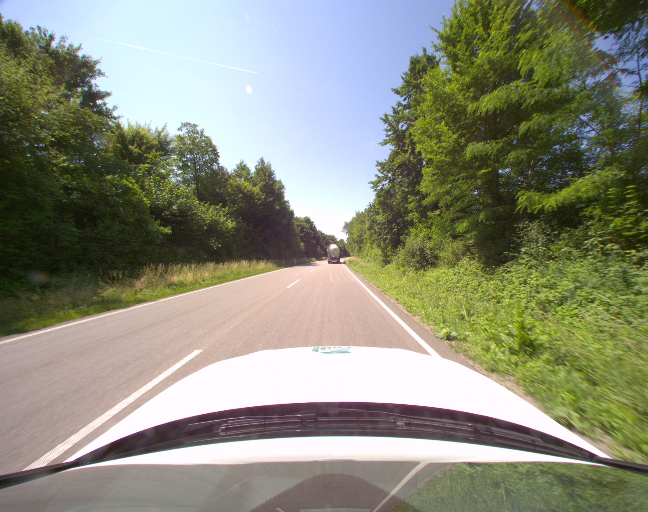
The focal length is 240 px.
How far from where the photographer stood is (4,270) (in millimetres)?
8265

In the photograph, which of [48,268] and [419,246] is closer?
[48,268]

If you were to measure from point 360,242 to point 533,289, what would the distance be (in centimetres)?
4588

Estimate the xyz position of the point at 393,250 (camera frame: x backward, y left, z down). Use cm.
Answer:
(-2537, -681, -42)

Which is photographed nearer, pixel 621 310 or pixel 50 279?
pixel 621 310

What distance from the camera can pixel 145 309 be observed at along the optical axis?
6.97 metres

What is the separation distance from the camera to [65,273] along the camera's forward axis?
978cm

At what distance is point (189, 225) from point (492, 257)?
20587 millimetres

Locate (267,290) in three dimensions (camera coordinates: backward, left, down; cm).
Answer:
(-1116, 280, 161)

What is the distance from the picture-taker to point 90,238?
11.1m

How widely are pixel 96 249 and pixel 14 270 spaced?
255cm

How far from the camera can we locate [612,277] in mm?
4951

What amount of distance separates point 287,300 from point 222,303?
2.13 meters

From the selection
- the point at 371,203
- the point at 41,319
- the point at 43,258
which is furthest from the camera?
the point at 371,203

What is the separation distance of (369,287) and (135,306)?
890 cm

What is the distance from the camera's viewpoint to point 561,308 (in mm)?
5337

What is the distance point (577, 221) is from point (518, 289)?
3061 millimetres

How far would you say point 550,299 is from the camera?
5.83 m

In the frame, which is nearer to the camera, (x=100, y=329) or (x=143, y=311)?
(x=100, y=329)

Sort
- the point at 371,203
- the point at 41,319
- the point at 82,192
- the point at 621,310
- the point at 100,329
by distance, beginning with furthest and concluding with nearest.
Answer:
the point at 371,203 > the point at 82,192 > the point at 41,319 > the point at 100,329 > the point at 621,310

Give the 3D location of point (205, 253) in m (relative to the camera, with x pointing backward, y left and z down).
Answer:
(-23.05, 11.73, -0.14)

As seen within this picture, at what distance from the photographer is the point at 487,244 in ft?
33.8

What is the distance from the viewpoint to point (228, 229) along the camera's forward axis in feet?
89.0
